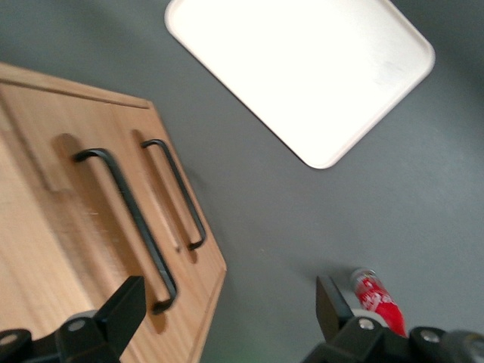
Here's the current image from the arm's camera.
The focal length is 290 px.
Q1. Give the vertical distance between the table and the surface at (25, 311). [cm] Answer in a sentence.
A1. Relative to the table, the height of the surface at (25, 311) is 33.7 centimeters.

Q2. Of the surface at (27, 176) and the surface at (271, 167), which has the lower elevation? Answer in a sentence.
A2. The one that's lower is the surface at (271, 167).

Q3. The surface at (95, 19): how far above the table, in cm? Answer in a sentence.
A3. The surface at (95, 19) is 0.0 centimeters above the table.

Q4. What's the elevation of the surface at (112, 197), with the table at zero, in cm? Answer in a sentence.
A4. The surface at (112, 197) is 25.4 centimeters above the table.

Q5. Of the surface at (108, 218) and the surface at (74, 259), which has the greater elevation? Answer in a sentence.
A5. The one that's higher is the surface at (74, 259).

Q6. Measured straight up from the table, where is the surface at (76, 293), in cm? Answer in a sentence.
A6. The surface at (76, 293) is 33.7 centimeters above the table.

